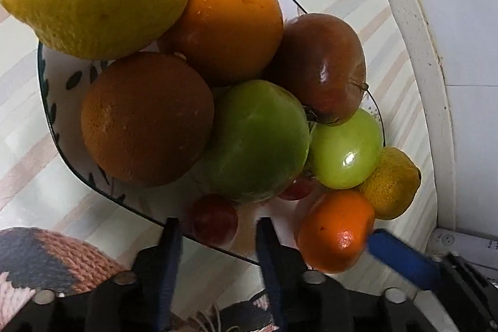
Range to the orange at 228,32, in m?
0.107 m
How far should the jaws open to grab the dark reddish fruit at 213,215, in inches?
0.9 in
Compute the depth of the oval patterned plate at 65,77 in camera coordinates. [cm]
10.8 cm
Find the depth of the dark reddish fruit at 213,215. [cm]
12.7 cm
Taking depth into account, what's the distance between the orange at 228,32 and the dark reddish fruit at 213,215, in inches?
3.2 in
